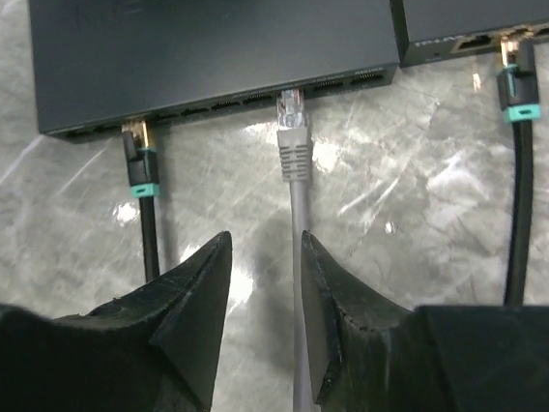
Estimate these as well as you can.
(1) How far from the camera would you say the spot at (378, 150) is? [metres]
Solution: 0.168
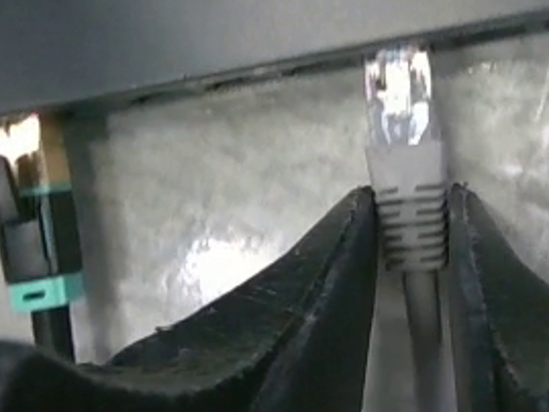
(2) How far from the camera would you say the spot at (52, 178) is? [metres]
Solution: 0.157
